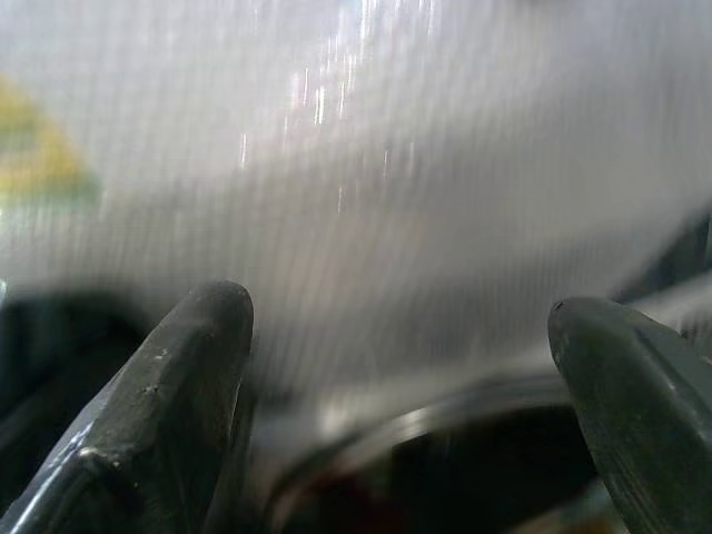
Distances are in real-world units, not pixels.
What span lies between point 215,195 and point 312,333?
90mm

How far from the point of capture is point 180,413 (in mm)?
62

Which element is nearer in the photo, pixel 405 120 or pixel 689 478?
pixel 689 478

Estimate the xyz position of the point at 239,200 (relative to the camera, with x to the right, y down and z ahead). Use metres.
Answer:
(-0.051, -0.028, 0.194)

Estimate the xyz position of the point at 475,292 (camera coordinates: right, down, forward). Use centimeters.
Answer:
(6.2, 1.4, 24.5)

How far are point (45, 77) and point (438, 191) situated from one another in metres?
0.159

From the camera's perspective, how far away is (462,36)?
173 mm

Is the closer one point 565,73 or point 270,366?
point 565,73

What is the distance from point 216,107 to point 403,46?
0.246 feet

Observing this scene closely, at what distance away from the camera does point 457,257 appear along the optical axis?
22.7 centimetres

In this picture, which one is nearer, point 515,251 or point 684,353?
point 684,353

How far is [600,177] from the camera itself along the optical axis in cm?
22.2

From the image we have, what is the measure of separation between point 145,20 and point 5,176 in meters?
0.086

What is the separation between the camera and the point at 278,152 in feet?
0.606

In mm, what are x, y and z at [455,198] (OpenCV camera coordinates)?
(44, -31, 207)

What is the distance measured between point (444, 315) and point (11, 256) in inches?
8.30

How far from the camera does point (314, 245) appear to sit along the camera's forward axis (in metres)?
0.209

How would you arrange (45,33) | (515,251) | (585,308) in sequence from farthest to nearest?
(515,251) > (45,33) > (585,308)

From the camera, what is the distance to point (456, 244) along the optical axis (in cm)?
22.2

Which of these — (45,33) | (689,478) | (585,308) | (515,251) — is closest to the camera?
(689,478)

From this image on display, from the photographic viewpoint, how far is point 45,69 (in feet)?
0.531

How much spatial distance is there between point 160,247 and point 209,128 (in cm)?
6.1

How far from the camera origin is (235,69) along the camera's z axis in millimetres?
169
